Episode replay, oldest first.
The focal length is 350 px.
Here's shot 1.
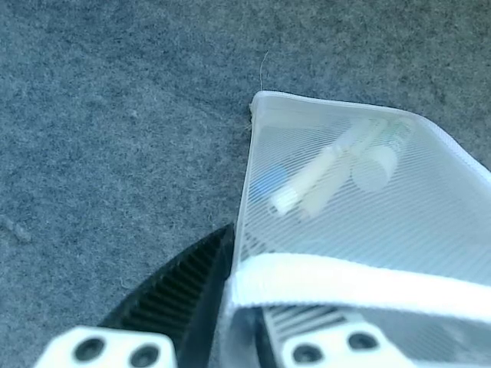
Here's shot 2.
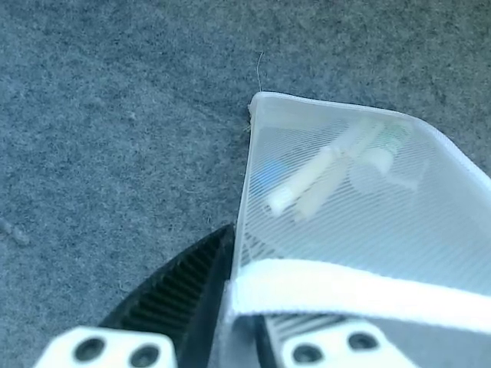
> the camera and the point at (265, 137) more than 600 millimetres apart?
No
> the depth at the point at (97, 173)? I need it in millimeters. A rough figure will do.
259 millimetres from the camera.
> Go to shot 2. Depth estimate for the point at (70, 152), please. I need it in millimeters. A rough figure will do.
Maybe 259 millimetres.
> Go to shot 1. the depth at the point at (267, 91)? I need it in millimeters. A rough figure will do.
That's 262 millimetres.
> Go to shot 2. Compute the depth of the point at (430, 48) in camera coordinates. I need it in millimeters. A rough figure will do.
It's about 263 millimetres away.
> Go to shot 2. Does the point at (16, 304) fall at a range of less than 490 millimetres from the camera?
Yes
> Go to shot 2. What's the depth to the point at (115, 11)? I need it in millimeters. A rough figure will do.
Maybe 261 millimetres.
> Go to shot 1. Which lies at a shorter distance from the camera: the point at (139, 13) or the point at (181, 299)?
The point at (181, 299) is closest.
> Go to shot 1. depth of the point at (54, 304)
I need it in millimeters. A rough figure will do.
Estimated at 256 millimetres.
